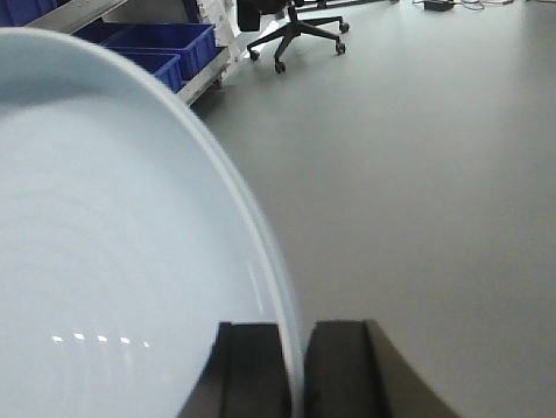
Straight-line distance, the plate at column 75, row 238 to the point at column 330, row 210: 1.8 metres.
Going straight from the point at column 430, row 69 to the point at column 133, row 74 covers 2.8 metres.
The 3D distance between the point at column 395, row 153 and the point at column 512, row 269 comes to 0.8 metres.
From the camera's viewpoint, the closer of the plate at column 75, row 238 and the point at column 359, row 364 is the point at column 359, row 364.
